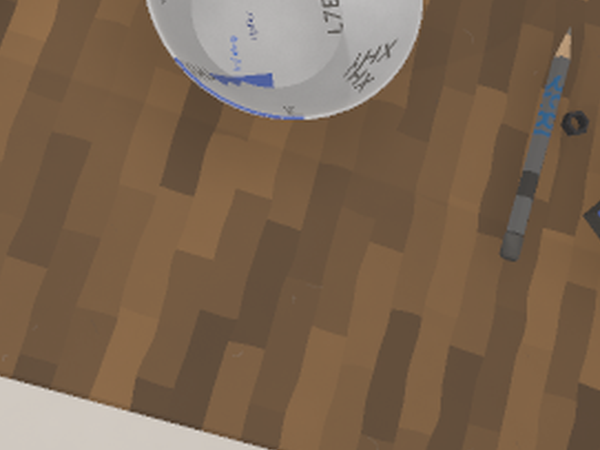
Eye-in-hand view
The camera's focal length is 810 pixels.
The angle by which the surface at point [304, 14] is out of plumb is 90°.
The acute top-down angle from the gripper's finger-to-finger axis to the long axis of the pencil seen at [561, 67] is 72°.
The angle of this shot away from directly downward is 16°.
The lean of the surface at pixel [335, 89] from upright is 34°.
